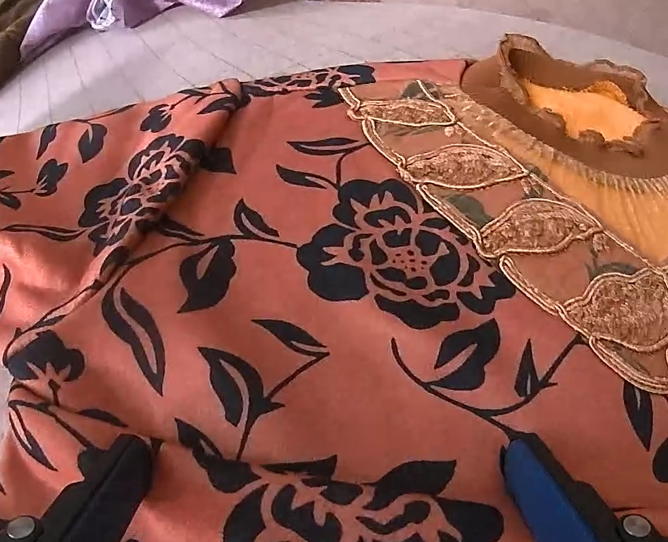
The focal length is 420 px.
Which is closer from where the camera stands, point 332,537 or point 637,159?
point 332,537

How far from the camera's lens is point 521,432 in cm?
9.3

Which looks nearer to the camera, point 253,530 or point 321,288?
point 253,530

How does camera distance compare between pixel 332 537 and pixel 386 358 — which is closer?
pixel 332 537

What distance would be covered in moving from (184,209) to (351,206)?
0.196 feet

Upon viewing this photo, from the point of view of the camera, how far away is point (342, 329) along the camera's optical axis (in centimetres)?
11.4

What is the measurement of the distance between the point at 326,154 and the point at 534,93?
12.5cm

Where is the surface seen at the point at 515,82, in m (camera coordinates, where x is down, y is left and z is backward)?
(-0.101, -0.094, -0.186)

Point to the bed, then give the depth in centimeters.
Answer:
(218, 55), 25.8 centimeters

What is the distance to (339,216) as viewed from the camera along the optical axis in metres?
0.140

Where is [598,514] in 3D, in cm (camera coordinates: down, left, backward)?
(4.8, -5.5, -6.1)

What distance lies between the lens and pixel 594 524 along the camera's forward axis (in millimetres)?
59

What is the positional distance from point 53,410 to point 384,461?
0.093 metres

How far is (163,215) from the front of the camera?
0.140 meters

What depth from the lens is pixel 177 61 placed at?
26.4 cm

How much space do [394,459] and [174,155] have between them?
136 millimetres

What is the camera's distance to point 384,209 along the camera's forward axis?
14.2 cm

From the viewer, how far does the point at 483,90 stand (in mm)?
185
